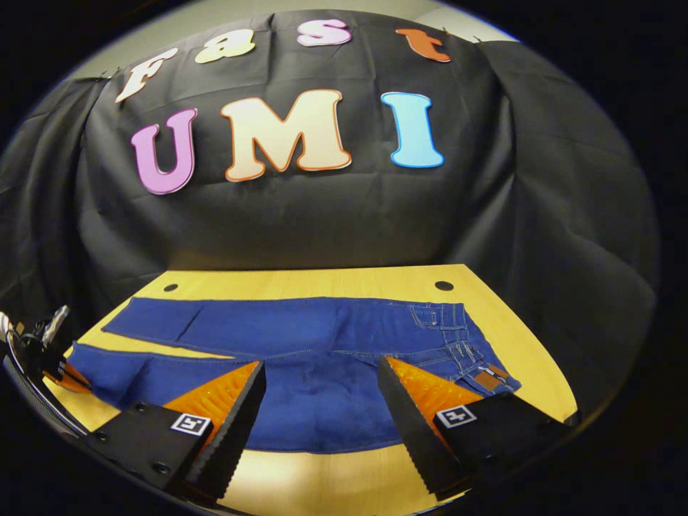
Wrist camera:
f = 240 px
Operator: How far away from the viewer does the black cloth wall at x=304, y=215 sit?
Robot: approx. 66.6 cm
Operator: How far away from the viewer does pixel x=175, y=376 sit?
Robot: approx. 25.2 cm
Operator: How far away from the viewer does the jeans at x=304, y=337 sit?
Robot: approx. 39.2 cm
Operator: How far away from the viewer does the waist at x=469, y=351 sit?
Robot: approx. 32.1 cm
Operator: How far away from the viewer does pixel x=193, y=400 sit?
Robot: approx. 7.5 cm
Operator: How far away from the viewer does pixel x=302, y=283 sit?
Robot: approx. 63.9 cm
